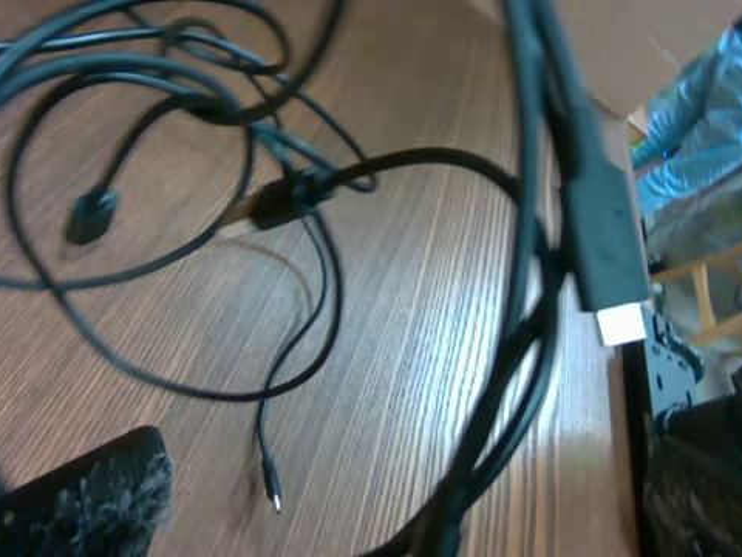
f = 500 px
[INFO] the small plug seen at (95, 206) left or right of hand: left
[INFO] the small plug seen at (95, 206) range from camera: 28.5 cm
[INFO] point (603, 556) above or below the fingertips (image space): below
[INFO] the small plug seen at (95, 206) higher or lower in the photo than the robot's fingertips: higher
